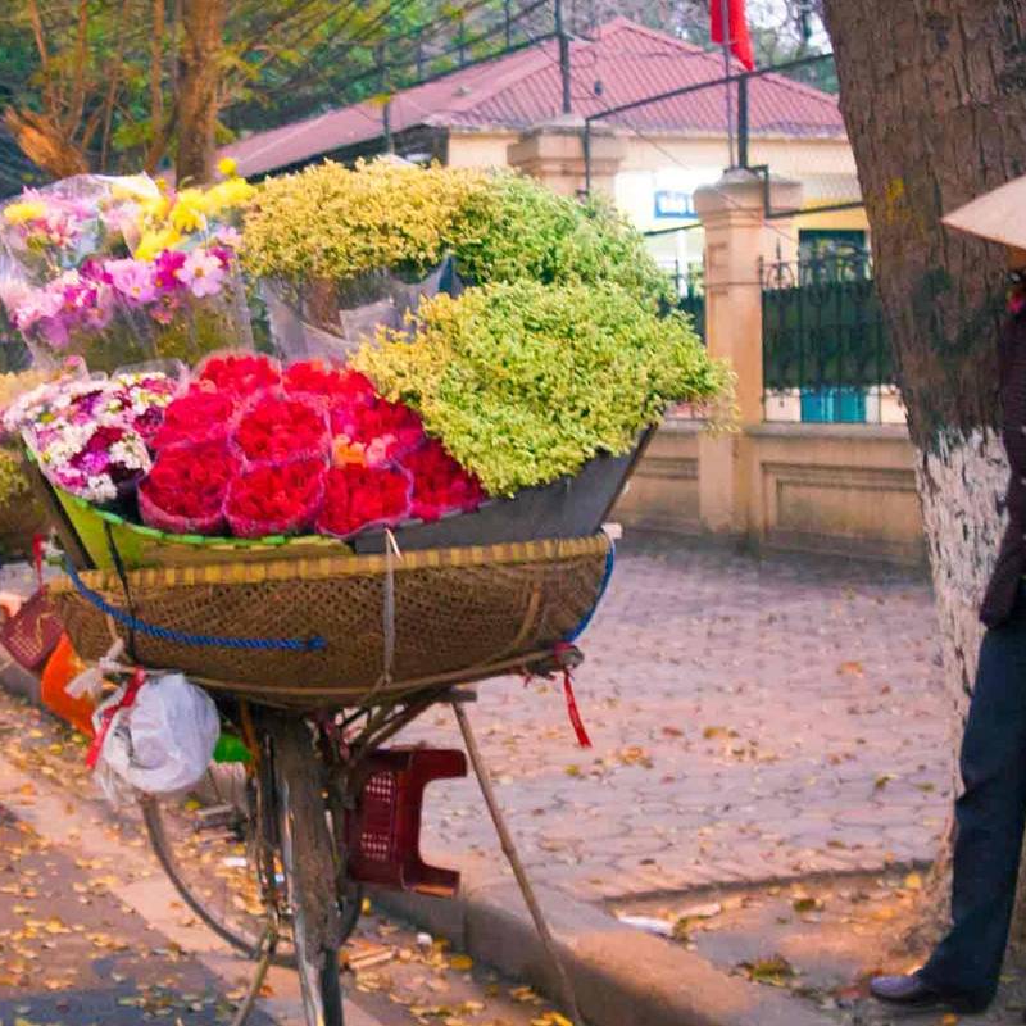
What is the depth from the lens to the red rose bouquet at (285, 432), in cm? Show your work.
Opposite edges: (234, 430), (328, 429)
Actual span across the line of sight ≈ 18.9 cm
Span in pixels = √((328 − 234)² + (430 − 429)²) = 94 px
Focal length ≈ 2190 px
Distance from the camera = focal length × actual span ÷ span in pixels = 2190 × 18.9 ÷ 94 = 440.3 cm
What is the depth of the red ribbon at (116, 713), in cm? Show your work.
Opposite edges: (139, 670), (87, 765)
Actual span across the line of sight ≈ 22.3 cm
Span in pixels = √((139 − 87)² + (765 − 670)²) = 108 px
Distance from the camera = focal length × actual span ÷ span in pixels = 2190 × 22.3 ÷ 108 = 452.2 cm
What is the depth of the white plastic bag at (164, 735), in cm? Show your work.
Opposite edges: (98, 729), (221, 729)
Actual span across the line of sight ≈ 25.0 cm
Span in pixels = 221 − 98 = 123 px
Distance from the camera = focal length × actual span ÷ span in pixels = 2190 × 25.0 ÷ 123 = 445.1 cm
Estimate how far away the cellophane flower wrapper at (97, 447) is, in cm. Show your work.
Opposite edges: (0, 427), (158, 427)
Actual span across the line of sight ≈ 35.3 cm
Span in pixels = 158 − 0 = 158 px
Distance from the camera = focal length × actual span ÷ span in pixels = 2190 × 35.3 ÷ 158 = 489.3 cm
